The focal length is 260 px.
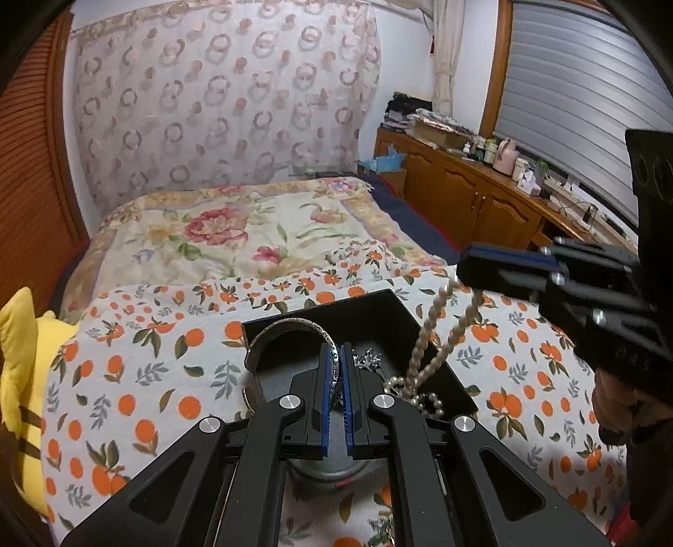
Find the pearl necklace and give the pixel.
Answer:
[425,338]

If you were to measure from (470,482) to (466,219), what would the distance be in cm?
159.8

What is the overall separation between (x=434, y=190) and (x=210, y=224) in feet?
4.525

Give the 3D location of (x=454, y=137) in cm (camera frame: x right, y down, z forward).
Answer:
(78.5, -98.5, 137.4)

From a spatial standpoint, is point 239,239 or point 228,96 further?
point 228,96

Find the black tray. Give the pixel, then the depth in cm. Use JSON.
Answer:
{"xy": [379, 312], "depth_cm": 22.5}

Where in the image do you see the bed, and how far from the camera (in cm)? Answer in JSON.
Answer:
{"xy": [126, 379], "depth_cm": 17.2}

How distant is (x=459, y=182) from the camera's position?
1.362 m

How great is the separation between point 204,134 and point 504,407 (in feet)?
6.583

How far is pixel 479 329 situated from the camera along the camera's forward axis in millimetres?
276

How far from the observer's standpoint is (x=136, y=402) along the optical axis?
0.160 m

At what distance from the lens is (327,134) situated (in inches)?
69.46

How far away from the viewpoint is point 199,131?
1368 mm

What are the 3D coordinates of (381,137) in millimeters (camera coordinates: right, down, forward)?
(383, -1262, 1917)

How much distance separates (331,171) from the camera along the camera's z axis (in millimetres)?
1941

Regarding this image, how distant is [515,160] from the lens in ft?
3.889

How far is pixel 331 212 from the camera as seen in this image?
105.7 cm

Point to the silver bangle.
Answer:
(286, 333)

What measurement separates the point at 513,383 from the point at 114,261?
1.017 metres

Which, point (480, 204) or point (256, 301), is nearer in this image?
point (256, 301)
